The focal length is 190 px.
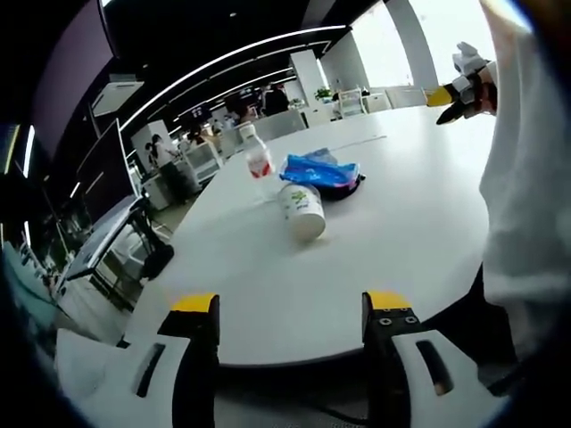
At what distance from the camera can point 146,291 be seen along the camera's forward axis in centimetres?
29.0

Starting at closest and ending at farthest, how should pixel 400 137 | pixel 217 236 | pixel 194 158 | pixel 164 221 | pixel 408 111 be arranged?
pixel 217 236 < pixel 400 137 < pixel 408 111 < pixel 194 158 < pixel 164 221

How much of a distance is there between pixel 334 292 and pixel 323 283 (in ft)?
0.06

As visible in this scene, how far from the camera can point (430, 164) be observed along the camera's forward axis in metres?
0.34

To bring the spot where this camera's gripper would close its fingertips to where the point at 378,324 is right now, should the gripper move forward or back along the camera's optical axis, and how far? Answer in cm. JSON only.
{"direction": "back", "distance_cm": 5.4}

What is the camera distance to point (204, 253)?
34.3cm

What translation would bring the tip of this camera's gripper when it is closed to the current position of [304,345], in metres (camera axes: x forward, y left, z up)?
(0.028, -0.016, -0.082)

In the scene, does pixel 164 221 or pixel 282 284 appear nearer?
pixel 282 284

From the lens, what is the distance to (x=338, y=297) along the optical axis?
7.45 inches

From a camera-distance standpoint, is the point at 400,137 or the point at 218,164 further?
the point at 218,164

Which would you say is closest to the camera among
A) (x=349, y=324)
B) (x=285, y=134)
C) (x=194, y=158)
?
(x=349, y=324)

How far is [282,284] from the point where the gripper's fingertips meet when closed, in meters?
0.11

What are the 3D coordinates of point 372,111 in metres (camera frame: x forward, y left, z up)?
(2.927, -1.519, 1.865)

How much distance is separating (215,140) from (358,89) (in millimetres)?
2662

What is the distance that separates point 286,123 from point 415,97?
119.6cm

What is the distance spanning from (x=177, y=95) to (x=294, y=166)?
5484 millimetres

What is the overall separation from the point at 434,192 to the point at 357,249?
0.638 ft

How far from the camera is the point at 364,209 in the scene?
0.30 meters

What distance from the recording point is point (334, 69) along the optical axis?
475.7 cm

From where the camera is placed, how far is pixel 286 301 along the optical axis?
0.21m

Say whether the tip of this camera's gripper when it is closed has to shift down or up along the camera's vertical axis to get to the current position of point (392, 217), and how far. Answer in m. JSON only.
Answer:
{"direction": "up", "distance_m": 0.042}

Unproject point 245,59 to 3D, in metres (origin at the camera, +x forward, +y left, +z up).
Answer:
(3.872, 1.265, 4.262)

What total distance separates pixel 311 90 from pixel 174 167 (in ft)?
14.93

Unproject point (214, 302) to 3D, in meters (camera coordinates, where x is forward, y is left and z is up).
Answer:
(0.095, 0.045, -0.053)

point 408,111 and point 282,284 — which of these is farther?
point 408,111

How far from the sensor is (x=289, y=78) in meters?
4.82

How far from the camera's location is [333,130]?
34.10 inches
